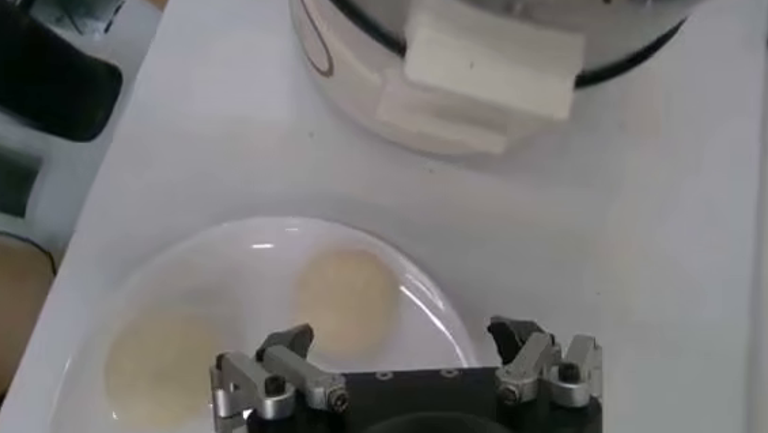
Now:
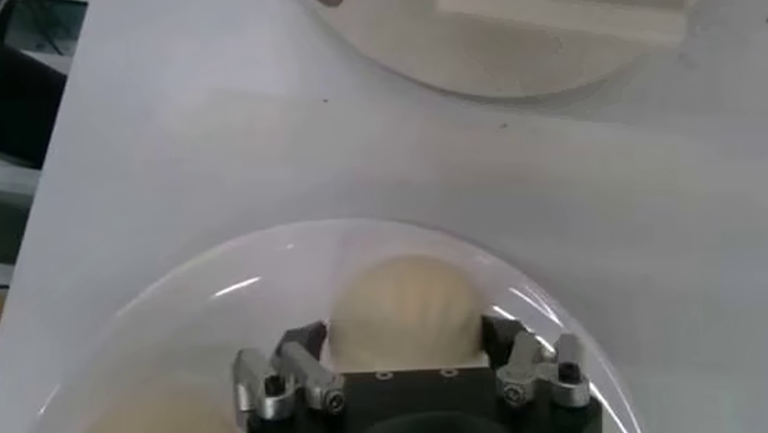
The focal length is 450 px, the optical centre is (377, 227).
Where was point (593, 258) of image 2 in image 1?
[475, 271]
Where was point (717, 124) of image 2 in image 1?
[576, 194]
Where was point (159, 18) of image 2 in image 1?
[202, 58]
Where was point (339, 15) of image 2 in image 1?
[329, 83]
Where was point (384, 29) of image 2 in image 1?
[356, 100]
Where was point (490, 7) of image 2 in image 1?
[407, 117]
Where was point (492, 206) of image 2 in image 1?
[413, 226]
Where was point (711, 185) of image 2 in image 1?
[564, 235]
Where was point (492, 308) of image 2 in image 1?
[399, 292]
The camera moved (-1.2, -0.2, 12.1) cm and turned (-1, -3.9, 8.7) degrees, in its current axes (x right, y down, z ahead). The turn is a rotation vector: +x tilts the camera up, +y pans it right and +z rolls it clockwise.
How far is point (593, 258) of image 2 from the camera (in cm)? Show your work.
Match in image 1: (475, 271)
Lens distortion: small
Corrected for the turn = (475, 271) rotated by (1, 3.9, -8.7) degrees = (512, 246)
Parallax in x = 512 − 593 = -81 px
Pixels from centre = 512 − 377 = 135 px
Depth = (focal length × move right − pixels from centre × move ahead) / parallax = (450 × (-1.2) − 135 × 12.1) / (-81) = (-540 − 1633.5) / (-81) = -2173.5 / (-81) = 26.8 cm
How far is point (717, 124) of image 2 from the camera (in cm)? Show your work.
Match in image 1: (576, 194)
Lens distortion: small
Corrected for the turn = (576, 194) rotated by (1, 3.9, -8.7) degrees = (606, 152)
Parallax in x = 606 − 717 = -111 px
Pixels from centre = 606 − 377 = 229 px
Depth = (focal length × move right − pixels from centre × move ahead) / parallax = (450 × (-1.2) − 229 × 12.1) / (-111) = (-540 − 2770.9) / (-111) = -3310.9 / (-111) = 29.8 cm
